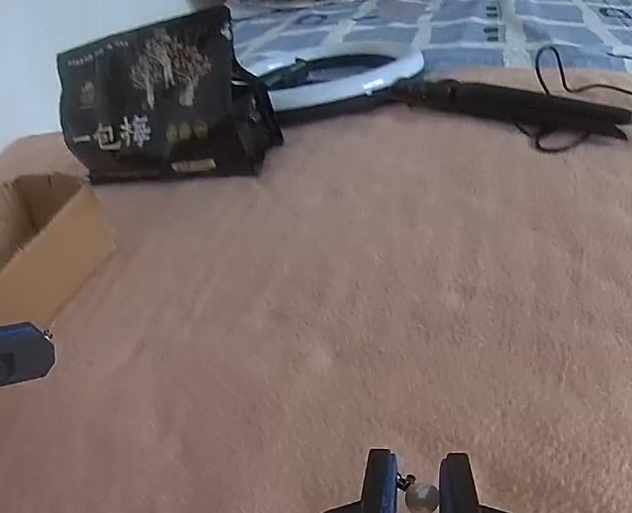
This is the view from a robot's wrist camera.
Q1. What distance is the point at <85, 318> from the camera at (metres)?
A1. About 0.353 metres.

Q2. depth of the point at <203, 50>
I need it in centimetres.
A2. It's 42.2 centimetres away.

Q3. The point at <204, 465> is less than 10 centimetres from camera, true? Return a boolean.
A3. false

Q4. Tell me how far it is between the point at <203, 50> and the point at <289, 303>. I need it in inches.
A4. approx 9.8 inches

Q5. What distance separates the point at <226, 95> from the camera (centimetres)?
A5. Maybe 42.2 centimetres.

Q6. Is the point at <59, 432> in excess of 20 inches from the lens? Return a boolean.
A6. false

